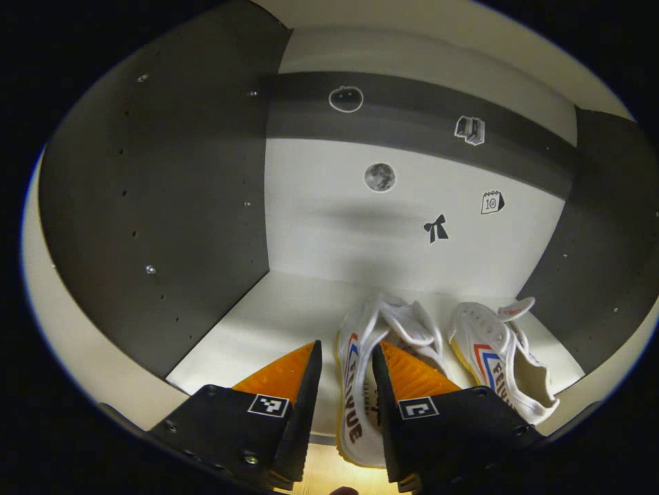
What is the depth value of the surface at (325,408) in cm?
13.8 cm
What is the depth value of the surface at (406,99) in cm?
20.0 cm
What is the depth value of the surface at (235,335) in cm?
21.8 cm
